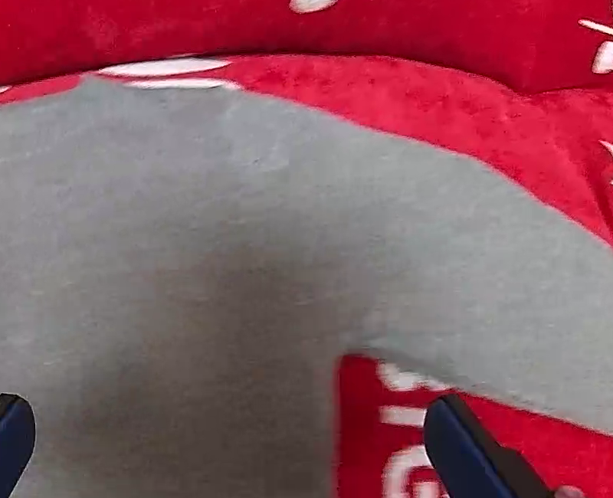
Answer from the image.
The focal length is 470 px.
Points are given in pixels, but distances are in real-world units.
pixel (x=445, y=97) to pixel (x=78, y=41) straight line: 28.2 cm
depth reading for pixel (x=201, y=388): 17.3 cm
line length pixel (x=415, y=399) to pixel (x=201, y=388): 8.7 cm
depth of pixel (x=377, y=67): 35.4 cm
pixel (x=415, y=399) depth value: 18.3 cm
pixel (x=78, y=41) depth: 30.5 cm
